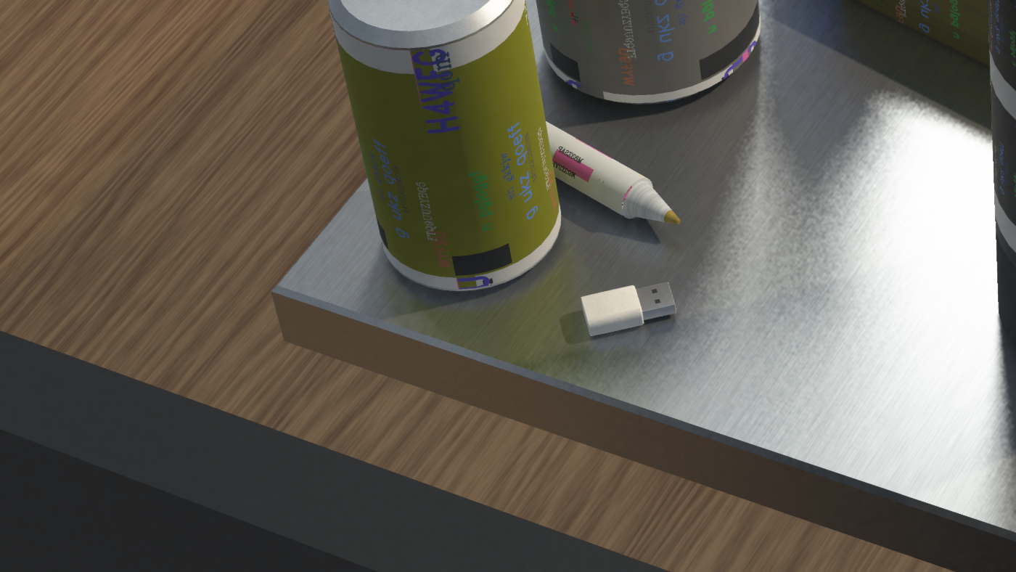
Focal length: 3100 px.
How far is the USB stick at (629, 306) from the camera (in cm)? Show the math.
Real size ~ 3.2 cm
Opposite edges: (585, 316), (673, 297)
Apparent size = sqrt((673 - 585)**2 + (316 - 297)**2) = 90 px
Depth = focal length * real size / apparent size = 3100 * 3.2 / 90 = 110.2 cm
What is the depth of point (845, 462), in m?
1.03
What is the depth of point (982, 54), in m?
1.16
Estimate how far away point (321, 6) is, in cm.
264.8
